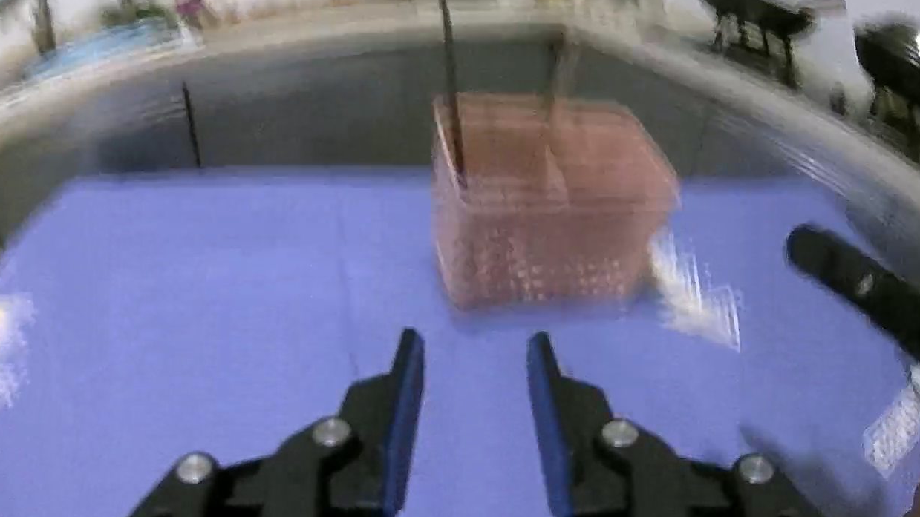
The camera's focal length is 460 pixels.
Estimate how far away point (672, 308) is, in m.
0.352
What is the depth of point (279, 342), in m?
0.280
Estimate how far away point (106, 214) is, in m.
0.361
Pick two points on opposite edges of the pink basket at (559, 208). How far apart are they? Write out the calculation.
True size ~ 14.9 cm
Opposite edges: (556, 100), (556, 297)
Size in pixels = 297 - 100 = 197 px
